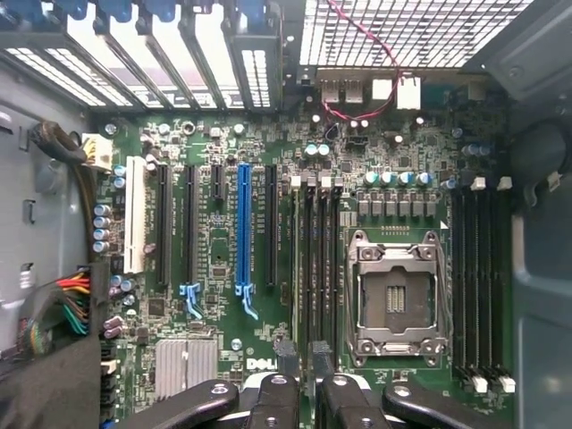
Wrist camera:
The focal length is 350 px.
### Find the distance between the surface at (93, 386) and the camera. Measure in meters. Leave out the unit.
0.234

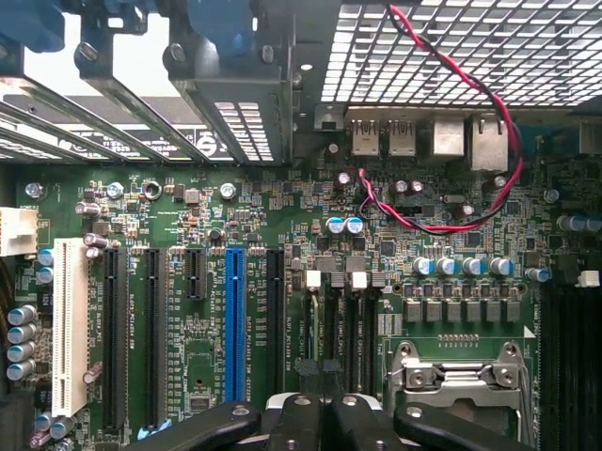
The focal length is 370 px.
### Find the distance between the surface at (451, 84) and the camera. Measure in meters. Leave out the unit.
0.136

